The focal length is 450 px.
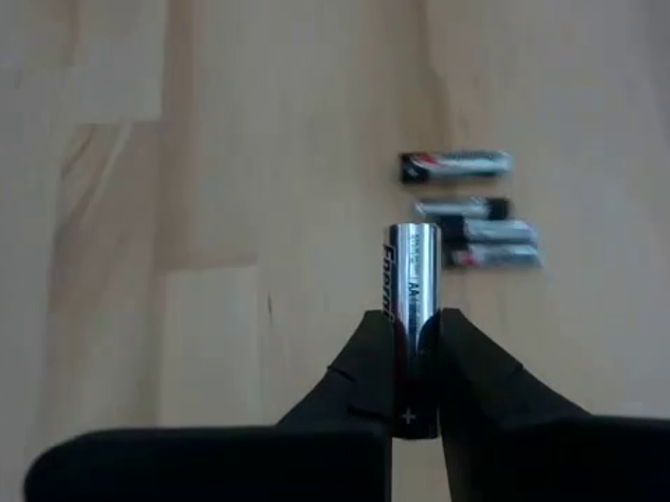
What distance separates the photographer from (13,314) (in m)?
0.20

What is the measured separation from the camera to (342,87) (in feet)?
0.74

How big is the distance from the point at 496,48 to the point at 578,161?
7.3 cm

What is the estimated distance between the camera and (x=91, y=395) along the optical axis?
191 mm

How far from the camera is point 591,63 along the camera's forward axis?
223 mm

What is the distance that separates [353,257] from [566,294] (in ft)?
0.31

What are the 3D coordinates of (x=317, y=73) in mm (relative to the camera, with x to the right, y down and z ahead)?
(-8, -89, 229)

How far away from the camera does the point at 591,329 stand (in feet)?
0.61

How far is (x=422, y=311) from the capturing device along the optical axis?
0.324ft

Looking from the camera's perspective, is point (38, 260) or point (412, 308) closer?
point (412, 308)

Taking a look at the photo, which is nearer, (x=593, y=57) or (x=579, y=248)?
(x=579, y=248)

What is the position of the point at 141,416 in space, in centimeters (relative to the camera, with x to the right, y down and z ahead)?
(-7.8, 6.7, 18.7)

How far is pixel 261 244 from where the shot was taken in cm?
20.5

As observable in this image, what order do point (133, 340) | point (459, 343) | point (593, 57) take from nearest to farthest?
point (459, 343), point (133, 340), point (593, 57)

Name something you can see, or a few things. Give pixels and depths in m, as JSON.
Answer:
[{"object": "plus", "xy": [408, 417], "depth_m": 0.090}, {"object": "silvery battery", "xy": [411, 279], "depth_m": 0.101}]

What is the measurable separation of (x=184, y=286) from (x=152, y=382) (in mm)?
41

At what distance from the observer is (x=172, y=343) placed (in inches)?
7.67

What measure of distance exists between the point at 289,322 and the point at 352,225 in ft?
0.17
